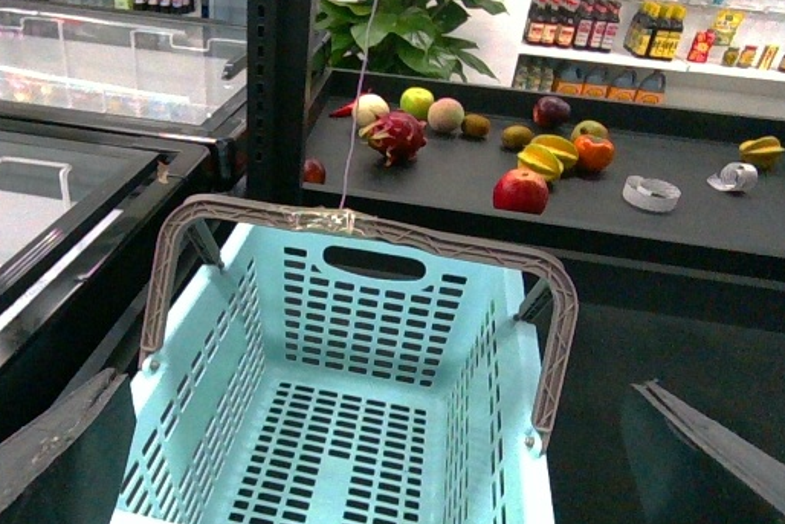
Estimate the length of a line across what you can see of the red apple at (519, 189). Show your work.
Real size ≈ 9.3 cm
Edges: (495, 186), (548, 194)
Size in the image = √((548 − 495)² + (194 − 186)²) = 54 px
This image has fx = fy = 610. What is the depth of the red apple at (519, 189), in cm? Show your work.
Depth = focal length × real size ÷ size in the image = 610 × 9.3 ÷ 54 = 105.1 cm
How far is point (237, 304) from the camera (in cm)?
59.3
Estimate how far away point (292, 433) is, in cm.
64.9
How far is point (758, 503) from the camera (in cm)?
7.2
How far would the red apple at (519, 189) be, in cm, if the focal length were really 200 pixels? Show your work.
Depth = focal length × real size ÷ size in the image = 200 × 9.3 ÷ 54 = 34.4 cm
